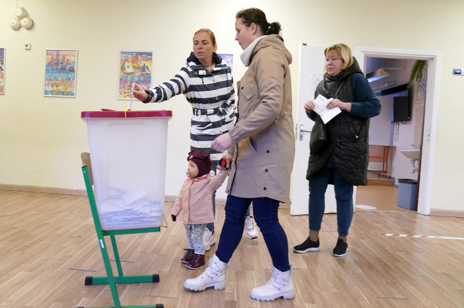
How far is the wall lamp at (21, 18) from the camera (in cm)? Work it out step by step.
Edge pixels: (9, 22), (33, 22)
Physical span ≈ 29.5 cm
Apparent span = 33 - 9 = 24 px
Focal length ≈ 380 px
Depth = focal length * physical span / apparent span = 380 * 29.5 / 24 = 467.1 cm
